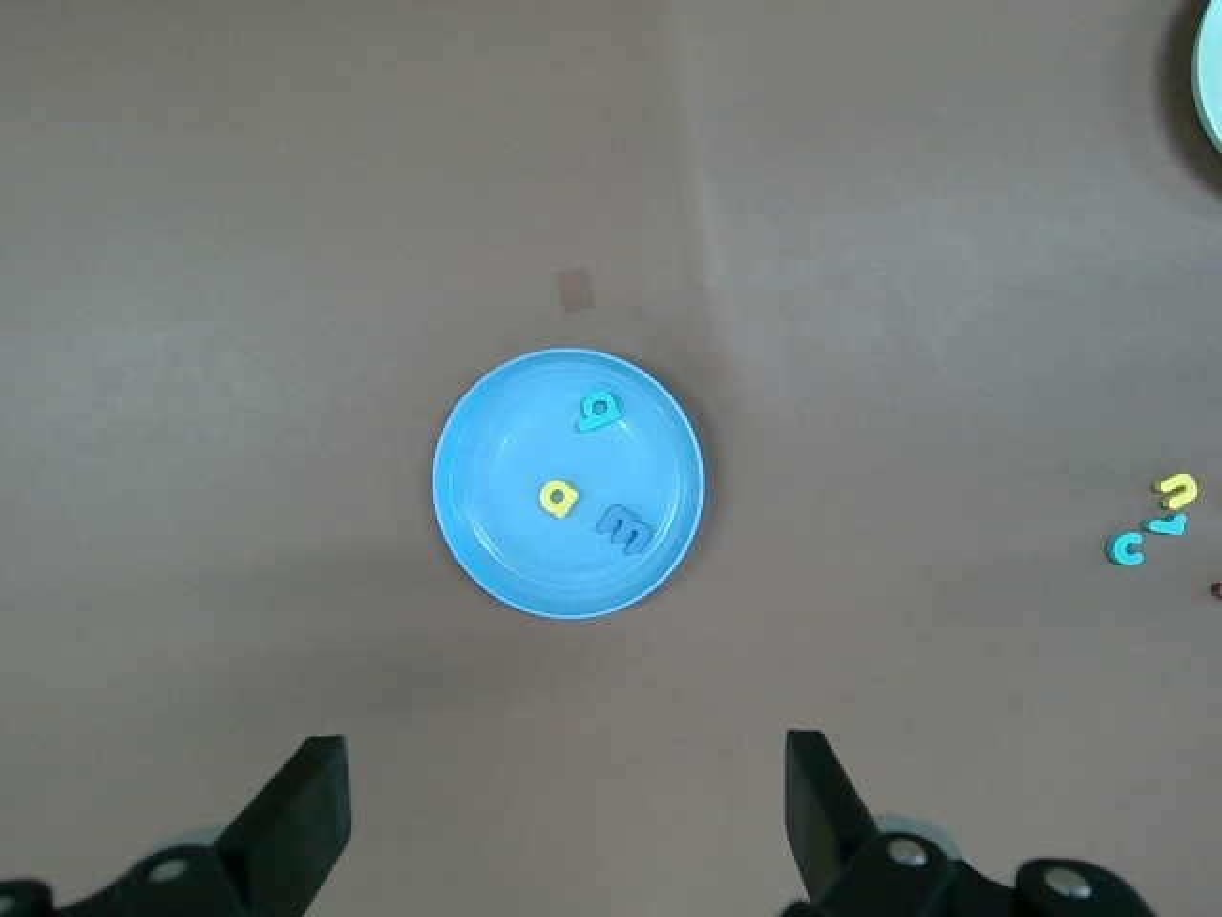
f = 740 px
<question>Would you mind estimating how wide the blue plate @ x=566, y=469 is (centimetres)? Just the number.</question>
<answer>19.6</answer>
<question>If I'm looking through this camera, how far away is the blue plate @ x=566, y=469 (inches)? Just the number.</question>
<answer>21.8</answer>
